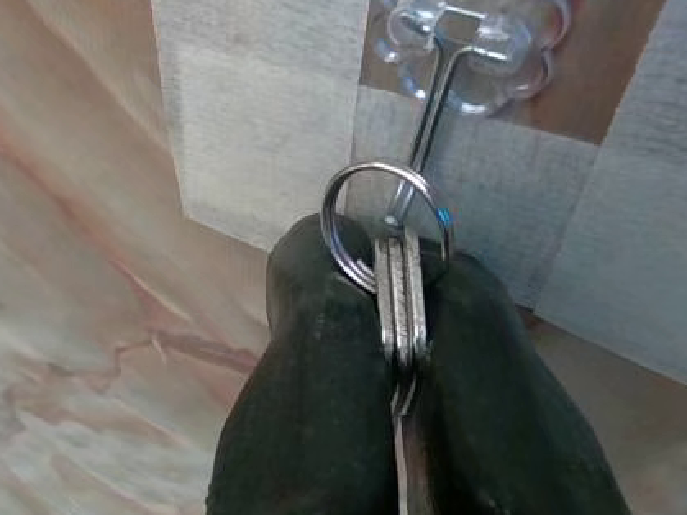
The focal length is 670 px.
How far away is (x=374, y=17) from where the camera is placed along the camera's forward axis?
0.265 ft

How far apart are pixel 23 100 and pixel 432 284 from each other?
89 mm

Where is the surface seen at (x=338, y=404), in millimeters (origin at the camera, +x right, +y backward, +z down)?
(-1, -65, 14)

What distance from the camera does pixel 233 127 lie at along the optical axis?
105mm

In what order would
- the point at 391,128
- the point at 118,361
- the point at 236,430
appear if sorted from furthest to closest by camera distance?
the point at 118,361 > the point at 391,128 > the point at 236,430

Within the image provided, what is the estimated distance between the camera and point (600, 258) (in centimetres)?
9.2

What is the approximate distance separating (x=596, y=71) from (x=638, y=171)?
0.014 metres

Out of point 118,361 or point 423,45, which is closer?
point 423,45

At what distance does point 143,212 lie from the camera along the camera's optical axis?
5.39 inches

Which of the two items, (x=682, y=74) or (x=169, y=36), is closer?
(x=682, y=74)

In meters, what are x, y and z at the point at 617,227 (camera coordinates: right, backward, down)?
(0.036, -0.087, -0.004)

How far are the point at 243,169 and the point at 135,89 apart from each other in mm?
23

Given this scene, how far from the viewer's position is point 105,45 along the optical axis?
0.346 ft

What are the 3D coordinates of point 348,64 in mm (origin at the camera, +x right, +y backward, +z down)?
(1, -87, -26)

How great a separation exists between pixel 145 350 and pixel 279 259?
3.90 inches

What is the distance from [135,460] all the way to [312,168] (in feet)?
0.710

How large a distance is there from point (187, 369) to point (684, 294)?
0.133m

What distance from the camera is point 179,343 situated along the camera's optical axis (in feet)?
0.577

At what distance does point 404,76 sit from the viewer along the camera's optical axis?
3.34 inches

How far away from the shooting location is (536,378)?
75 millimetres

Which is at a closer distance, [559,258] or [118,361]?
[559,258]

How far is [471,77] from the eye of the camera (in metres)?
0.081

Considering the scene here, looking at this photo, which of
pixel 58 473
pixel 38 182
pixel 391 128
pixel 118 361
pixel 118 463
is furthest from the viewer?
pixel 58 473
